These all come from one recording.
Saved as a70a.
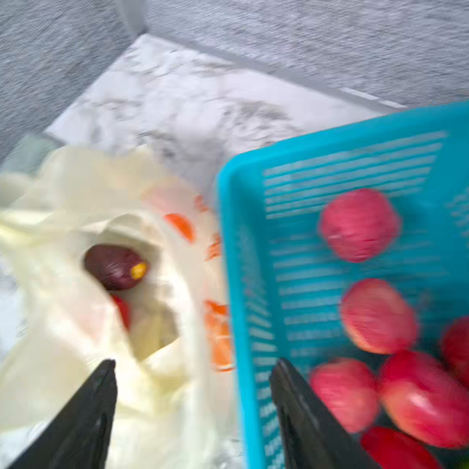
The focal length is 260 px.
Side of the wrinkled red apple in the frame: right.
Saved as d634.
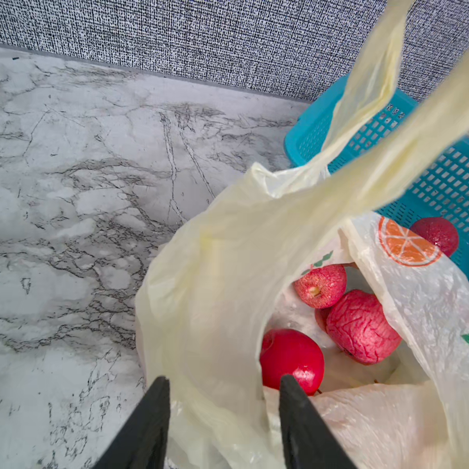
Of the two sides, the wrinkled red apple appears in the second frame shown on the right.
